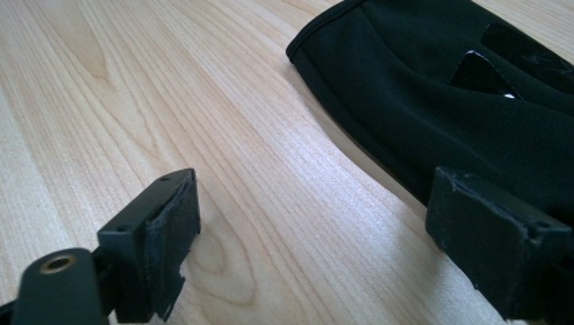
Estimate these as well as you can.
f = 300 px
Next, the distance between the spot at pixel (506, 207) and the spot at pixel (147, 34). (Unit: mm) Roughly is fine. Say it as you would aloud.
One hundred sixty-six millimetres
Next, the distance between the spot at pixel (139, 26) and the spot at pixel (211, 26). (Unit: mm) Roughly is fine. Say it as you would aloud.
Thirty-eight millimetres
Next, the distance between the spot at pixel (267, 283) and the spot at pixel (533, 123). (Unit: mm) Roughly is fine. Say it as you would aloud.
Ninety-six millimetres
